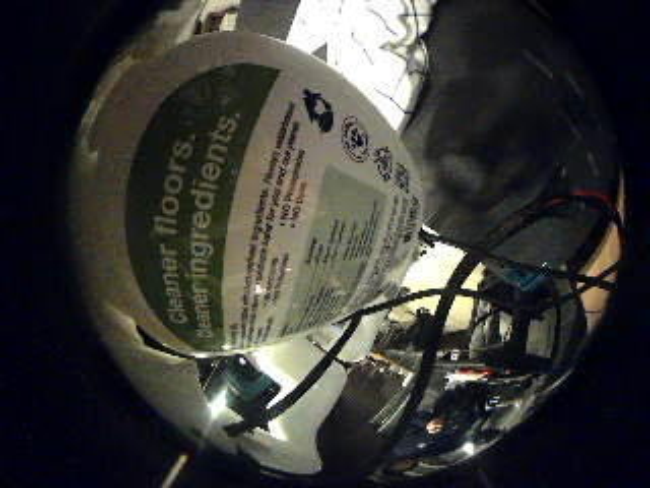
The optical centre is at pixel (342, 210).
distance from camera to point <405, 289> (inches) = 61.7
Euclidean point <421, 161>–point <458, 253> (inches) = 48.5
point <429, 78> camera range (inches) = 5.6
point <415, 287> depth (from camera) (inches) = 61.4
